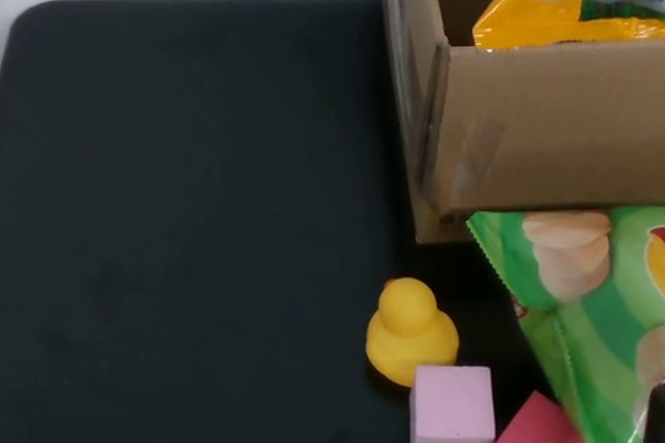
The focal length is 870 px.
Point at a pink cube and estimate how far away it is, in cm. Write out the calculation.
Pixel: (452, 397)
Edge pixels: (410, 416), (493, 416)
Apparent span = 493 − 410 = 83 px
True span ≈ 3.8 cm
Distance = focal length × true span / apparent span = 870 × 3.8 / 83 = 39.8 cm
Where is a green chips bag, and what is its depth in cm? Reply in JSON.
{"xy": [639, 298], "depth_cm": 38.2}
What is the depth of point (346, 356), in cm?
45.5
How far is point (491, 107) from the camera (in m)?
0.406
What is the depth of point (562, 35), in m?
0.395
